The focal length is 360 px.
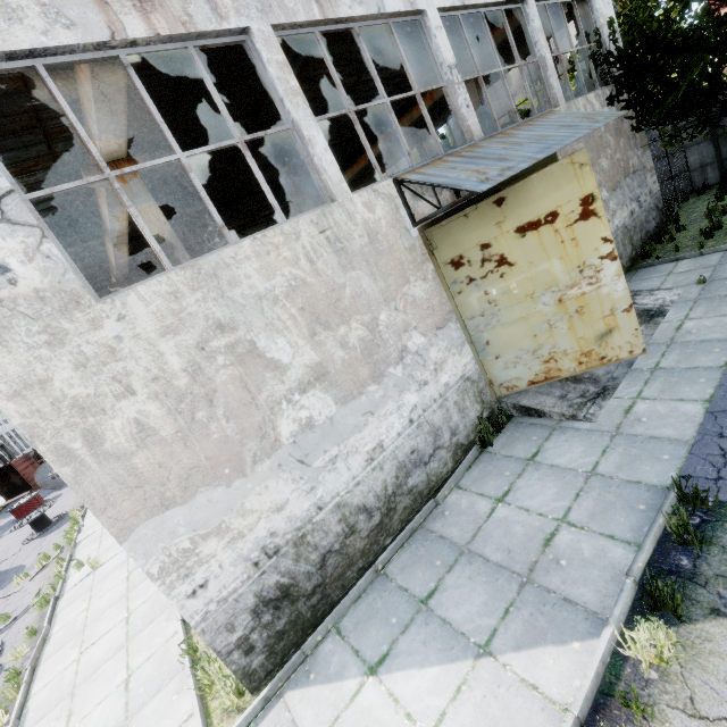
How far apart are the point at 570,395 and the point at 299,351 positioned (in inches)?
215

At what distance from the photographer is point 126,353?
4336 millimetres

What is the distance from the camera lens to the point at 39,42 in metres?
4.00

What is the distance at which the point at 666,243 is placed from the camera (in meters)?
12.2

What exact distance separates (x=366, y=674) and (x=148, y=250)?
22.1 metres

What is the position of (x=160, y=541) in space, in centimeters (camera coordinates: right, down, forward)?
(-248, 218, 445)

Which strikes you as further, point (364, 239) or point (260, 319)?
point (364, 239)

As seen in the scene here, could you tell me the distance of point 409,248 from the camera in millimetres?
6785

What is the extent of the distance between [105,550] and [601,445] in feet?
48.4

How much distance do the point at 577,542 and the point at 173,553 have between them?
5.14 m

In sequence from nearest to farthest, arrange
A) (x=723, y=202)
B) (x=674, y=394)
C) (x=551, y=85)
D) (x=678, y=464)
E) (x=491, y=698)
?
(x=491, y=698) → (x=678, y=464) → (x=674, y=394) → (x=551, y=85) → (x=723, y=202)

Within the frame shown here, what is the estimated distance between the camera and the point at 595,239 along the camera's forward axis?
627 centimetres

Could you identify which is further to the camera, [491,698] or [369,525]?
[369,525]

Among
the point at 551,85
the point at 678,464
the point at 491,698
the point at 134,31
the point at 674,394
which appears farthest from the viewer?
the point at 551,85

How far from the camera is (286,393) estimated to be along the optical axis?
539 cm

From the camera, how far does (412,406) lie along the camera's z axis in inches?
263

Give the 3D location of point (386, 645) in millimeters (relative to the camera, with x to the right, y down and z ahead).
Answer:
(302, 3658, 4711)

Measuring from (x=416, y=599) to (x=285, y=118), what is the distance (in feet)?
24.4

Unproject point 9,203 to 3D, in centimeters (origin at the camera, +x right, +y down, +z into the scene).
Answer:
(-372, -168, 383)

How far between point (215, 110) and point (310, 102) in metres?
4.21

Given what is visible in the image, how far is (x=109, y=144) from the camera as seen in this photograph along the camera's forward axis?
654cm

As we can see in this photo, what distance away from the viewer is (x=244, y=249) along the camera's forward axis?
202 inches

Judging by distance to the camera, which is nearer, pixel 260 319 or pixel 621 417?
pixel 260 319
